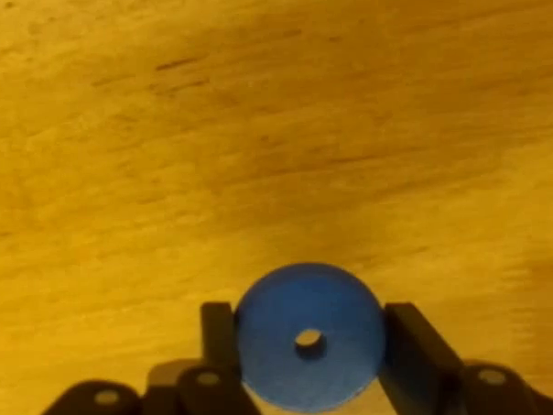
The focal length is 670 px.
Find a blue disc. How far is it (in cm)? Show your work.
Position in the image: (307, 372)
Endpoints: (310, 264), (310, 412)
Span in the image = 412 - 264 = 148 px
Real span ~ 3.6 cm
Depth = focal length * real span / span in the image = 670 * 3.6 / 148 = 16.3 cm
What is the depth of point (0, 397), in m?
0.220
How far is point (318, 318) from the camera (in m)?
0.162
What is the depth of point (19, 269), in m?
0.206
